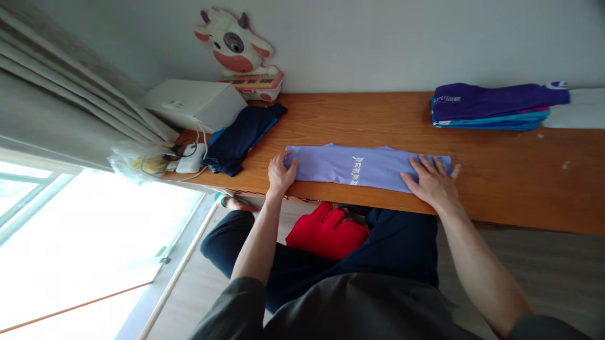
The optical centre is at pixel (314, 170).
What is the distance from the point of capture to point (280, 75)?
22.44 inches

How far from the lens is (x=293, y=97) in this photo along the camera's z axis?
0.631 meters

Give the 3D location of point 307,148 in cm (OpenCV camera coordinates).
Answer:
(-2.2, -9.8, 48.2)

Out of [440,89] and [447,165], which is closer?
[447,165]

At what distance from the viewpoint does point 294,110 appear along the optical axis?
59.8cm

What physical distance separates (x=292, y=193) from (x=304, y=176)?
75 millimetres

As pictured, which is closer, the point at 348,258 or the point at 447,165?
the point at 447,165

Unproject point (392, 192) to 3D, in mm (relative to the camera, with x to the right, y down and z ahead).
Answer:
(210, 78, 394)

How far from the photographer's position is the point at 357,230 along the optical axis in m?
0.564

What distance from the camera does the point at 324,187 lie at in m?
0.423

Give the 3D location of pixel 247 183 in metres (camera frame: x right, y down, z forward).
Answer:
(-0.221, 0.055, 0.484)

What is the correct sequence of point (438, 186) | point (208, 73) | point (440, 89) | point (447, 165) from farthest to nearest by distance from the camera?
point (208, 73)
point (440, 89)
point (447, 165)
point (438, 186)

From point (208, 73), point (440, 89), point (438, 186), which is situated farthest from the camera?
point (208, 73)

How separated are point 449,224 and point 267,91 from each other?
782 mm

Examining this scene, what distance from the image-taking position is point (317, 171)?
0.433m

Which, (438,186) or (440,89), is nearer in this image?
(438,186)

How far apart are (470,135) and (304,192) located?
1.898ft

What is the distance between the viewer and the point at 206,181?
50.9cm

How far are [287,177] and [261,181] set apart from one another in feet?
0.413

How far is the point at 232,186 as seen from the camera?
49.7 cm

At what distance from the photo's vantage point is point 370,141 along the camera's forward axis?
47.8cm

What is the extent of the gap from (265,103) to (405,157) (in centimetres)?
62.1

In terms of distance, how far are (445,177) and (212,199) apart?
1339 millimetres
